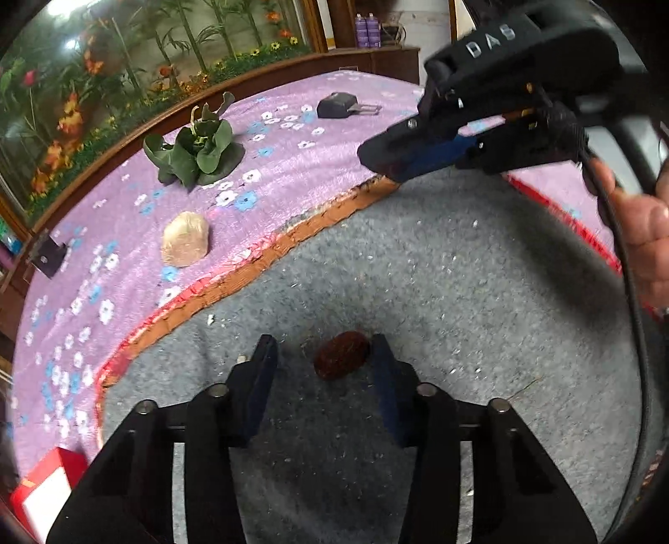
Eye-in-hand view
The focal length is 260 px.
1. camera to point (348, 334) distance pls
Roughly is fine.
The distance between the lens and point (348, 334) is 12 cm.
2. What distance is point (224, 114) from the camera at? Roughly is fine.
Relative to the camera, point (224, 114) sits at a depth of 39 cm.
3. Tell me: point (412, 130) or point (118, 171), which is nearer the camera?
From the camera's viewpoint, the closer of point (412, 130) and point (118, 171) is point (412, 130).
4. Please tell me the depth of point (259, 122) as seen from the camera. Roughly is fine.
Point (259, 122) lies at roughly 35 cm from the camera.
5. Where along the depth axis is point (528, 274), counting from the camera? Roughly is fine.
Point (528, 274) has a depth from the camera of 13 cm.
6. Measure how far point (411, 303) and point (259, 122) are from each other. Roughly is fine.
The straight-line distance between point (411, 303) and point (259, 122) is 36 cm.
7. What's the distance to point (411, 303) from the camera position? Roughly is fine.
Looking through the camera, point (411, 303) is about 14 cm away.
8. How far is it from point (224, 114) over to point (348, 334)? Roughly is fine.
From point (224, 114) to point (348, 334) it is 47 cm.
